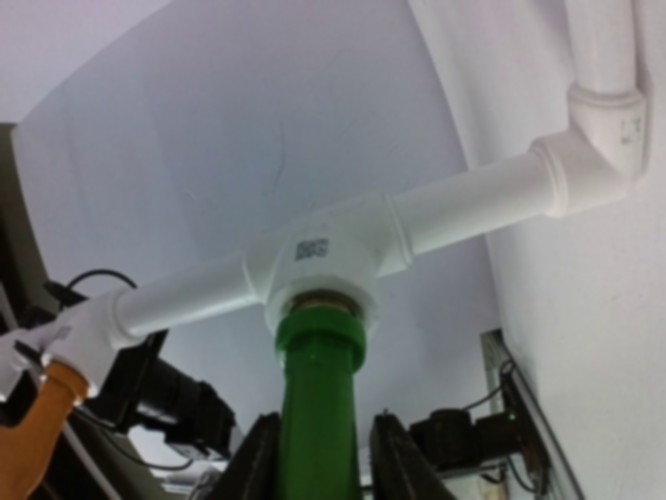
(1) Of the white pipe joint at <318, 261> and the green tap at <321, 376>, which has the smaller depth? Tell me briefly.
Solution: The green tap is closer to the camera.
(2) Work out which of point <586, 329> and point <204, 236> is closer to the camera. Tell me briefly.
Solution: Point <586, 329> sits closer.
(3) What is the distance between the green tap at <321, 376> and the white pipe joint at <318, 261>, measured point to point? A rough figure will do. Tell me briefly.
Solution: It's about 38 millimeters.
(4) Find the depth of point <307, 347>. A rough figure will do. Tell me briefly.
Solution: It's about 98 millimeters away.
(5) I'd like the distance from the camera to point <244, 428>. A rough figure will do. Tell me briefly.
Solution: I'd say 719 millimeters.
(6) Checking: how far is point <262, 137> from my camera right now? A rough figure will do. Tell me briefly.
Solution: The camera is 556 millimeters from point <262, 137>.
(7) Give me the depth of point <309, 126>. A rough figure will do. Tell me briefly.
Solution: It's roughly 537 millimeters from the lens.
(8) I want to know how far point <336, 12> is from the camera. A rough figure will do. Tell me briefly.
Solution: About 483 millimeters.
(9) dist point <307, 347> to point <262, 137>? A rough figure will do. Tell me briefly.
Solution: That's roughly 513 millimeters.
